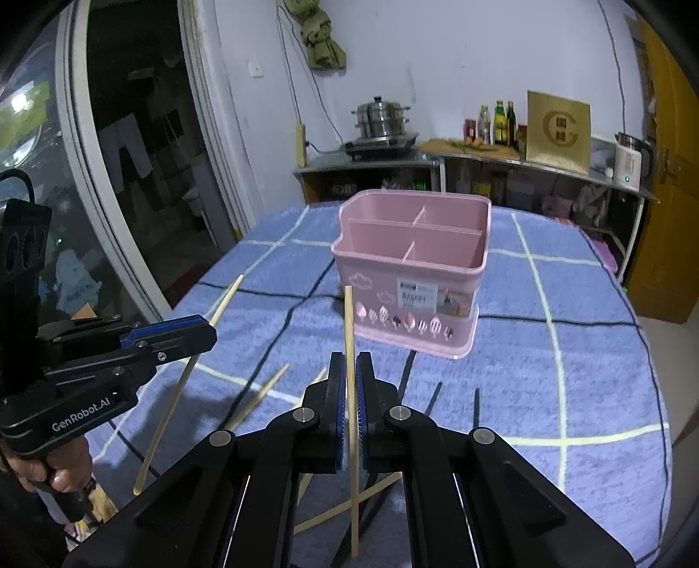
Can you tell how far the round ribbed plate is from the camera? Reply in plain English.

I can't answer that: there isn't a round ribbed plate in the photo.

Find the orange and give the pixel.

I don't see the orange anywhere in the frame.

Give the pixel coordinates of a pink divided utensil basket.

(413,267)

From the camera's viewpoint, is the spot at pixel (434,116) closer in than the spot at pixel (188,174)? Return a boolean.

True

